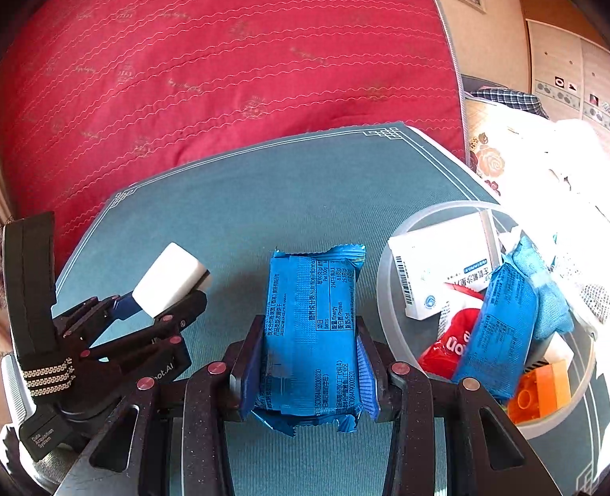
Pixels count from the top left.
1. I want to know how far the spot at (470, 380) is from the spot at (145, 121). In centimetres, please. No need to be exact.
approx. 73 cm
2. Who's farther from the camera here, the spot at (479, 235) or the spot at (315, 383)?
the spot at (479, 235)
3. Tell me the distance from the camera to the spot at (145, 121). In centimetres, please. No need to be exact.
approx. 47 cm
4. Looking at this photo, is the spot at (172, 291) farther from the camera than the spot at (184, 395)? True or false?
true
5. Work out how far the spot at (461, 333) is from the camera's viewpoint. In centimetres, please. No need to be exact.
approx. 12 cm
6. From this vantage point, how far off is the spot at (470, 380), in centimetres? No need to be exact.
approx. 6 cm
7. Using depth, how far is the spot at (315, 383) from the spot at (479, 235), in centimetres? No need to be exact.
approx. 17 cm
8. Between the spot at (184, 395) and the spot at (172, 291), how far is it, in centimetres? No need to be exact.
approx. 11 cm
